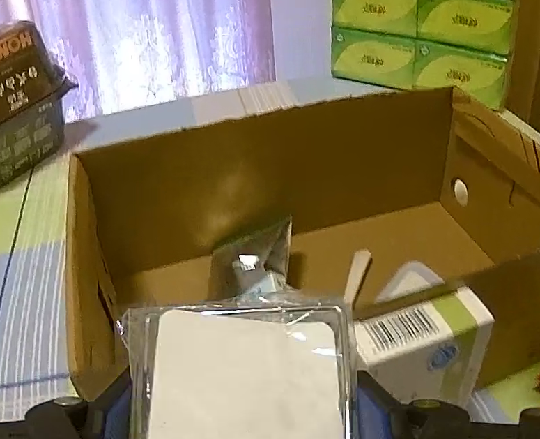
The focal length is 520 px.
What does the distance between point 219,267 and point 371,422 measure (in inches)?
12.11

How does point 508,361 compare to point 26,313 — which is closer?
point 508,361

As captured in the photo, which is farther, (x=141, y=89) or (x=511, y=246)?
(x=141, y=89)

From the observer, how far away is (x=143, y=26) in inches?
57.13

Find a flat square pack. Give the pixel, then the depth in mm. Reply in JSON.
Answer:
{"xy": [244, 394], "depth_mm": 130}

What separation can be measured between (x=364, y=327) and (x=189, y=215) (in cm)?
22.9

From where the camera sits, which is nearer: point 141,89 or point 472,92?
point 472,92

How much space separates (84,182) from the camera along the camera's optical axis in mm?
355

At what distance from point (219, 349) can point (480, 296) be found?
0.172 meters

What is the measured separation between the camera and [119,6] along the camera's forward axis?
4.575 ft

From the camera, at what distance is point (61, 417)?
89mm

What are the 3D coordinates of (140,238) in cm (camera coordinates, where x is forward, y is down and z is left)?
(42.3, 1.5, 10.7)

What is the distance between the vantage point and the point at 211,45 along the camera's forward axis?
1539 mm

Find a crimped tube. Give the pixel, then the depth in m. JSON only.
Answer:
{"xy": [255, 262], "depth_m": 0.352}

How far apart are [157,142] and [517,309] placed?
0.899 feet

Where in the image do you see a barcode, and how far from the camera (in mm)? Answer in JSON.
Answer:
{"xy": [400, 329], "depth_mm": 229}

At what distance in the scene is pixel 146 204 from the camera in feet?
1.332

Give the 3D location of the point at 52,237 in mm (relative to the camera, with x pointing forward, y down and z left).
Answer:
(493, 16, 219)

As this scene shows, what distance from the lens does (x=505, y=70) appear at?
2.062ft

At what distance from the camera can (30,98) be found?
0.554 meters

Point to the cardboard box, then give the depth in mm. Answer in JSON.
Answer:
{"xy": [485, 171], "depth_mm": 414}
